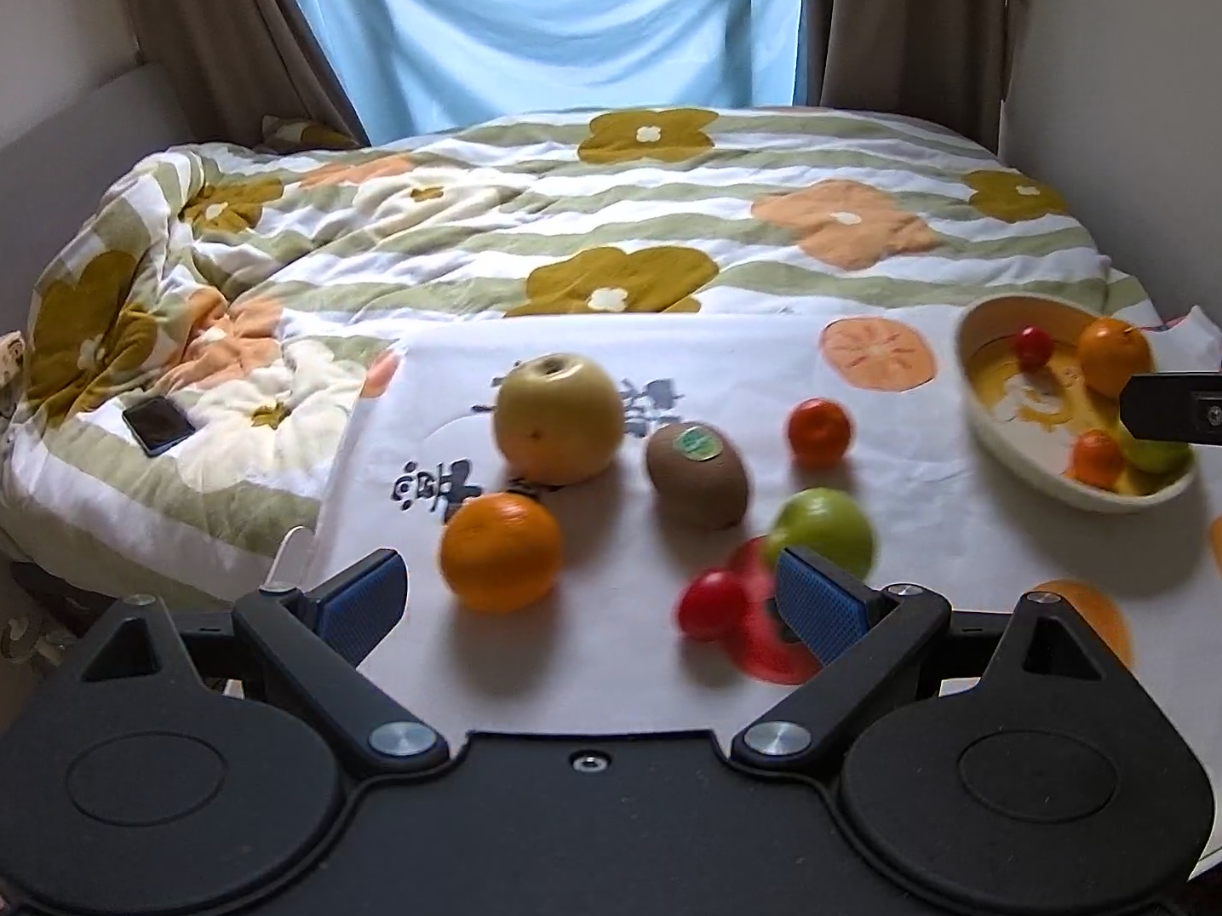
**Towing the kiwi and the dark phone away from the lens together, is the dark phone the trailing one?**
no

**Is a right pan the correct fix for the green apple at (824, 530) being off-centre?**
yes

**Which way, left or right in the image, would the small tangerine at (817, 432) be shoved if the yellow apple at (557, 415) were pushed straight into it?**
right

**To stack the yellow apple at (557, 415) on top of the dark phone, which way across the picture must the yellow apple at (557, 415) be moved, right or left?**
left

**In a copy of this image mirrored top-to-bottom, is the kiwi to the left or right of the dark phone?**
right

